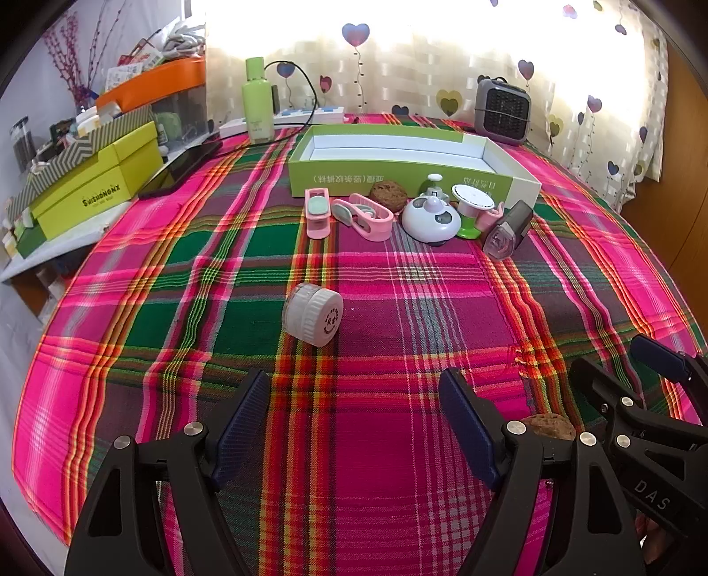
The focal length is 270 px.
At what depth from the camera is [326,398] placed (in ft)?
0.38

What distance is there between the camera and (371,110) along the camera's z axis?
532 millimetres

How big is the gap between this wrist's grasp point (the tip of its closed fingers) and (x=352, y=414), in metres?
0.03

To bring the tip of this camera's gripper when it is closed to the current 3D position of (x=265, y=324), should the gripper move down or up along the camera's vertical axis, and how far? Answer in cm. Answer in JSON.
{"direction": "up", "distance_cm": 2.2}

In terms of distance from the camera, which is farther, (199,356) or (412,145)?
(412,145)

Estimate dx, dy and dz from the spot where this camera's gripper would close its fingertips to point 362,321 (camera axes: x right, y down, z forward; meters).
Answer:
(0.005, -0.024, 0.012)

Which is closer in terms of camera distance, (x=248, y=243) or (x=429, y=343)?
(x=429, y=343)

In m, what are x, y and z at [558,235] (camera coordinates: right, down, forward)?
(0.199, -0.064, 0.204)

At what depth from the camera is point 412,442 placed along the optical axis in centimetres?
10.1

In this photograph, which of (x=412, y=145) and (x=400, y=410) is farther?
(x=412, y=145)

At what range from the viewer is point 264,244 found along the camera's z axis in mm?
189

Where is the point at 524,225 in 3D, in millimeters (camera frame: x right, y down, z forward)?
(130, -57, 172)

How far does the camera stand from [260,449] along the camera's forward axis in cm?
9.9

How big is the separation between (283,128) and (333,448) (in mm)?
522

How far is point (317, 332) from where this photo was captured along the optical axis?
12.0cm

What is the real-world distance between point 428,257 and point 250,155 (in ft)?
0.99

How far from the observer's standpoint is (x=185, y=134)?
1.470 feet

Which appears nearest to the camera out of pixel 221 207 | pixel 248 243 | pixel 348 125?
pixel 248 243

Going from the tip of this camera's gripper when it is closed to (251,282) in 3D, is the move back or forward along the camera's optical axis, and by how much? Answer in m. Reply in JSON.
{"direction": "forward", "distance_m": 0.032}

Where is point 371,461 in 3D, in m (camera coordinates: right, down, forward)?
(0.007, 0.065, 0.096)

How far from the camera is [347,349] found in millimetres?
131

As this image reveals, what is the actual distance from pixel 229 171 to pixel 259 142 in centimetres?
12.4

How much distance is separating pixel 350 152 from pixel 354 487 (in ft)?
1.11

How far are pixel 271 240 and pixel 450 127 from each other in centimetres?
49.9

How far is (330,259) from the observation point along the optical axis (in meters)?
0.17

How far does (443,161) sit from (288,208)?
0.21 m

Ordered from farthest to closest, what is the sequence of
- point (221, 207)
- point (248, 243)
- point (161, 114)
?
point (161, 114), point (221, 207), point (248, 243)
